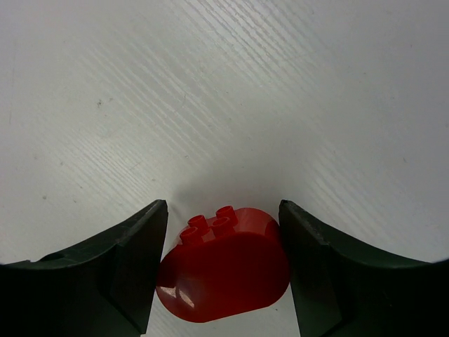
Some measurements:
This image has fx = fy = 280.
| required jaw opening for the rounded red lego @ <225, 269> | 5.7 cm |
| measured depth of the rounded red lego @ <225, 269> | 11.9 cm |
